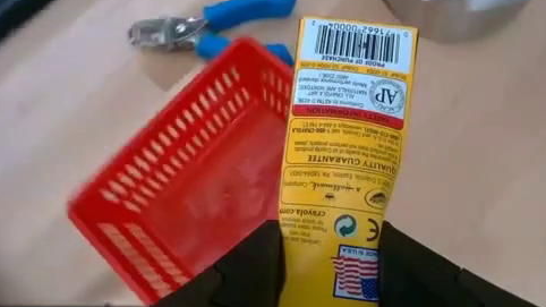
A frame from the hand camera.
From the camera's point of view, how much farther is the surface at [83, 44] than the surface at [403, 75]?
I'd say 22.4 cm.
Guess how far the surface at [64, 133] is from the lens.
Roughly 29.9 cm.
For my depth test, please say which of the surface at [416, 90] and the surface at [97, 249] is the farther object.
The surface at [416, 90], I'd say.
